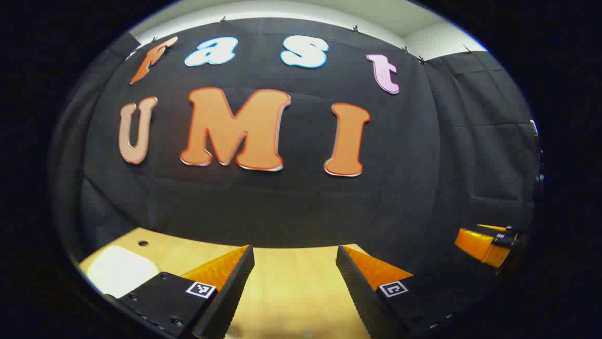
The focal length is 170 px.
What's the length of the vector from pixel <216, 229> to the pale wooden table at <295, 277>?
40.4 centimetres
From the camera, how far is the pale wooden table at <295, 277>?
46.1 centimetres
Find the real distance, not the image one, between pixel <350, 288> and pixel <352, 75>.
73.9 centimetres
Give an estimate of the distance between pixel <302, 263> and pixel <200, 188>.
52.8 centimetres
What depth would a depth sensor at the camera report for pixel <345, 61>?
55.3 centimetres
Find which of pixel <352, 75> and pixel <350, 288> lies farther from the camera.
pixel <352, 75>
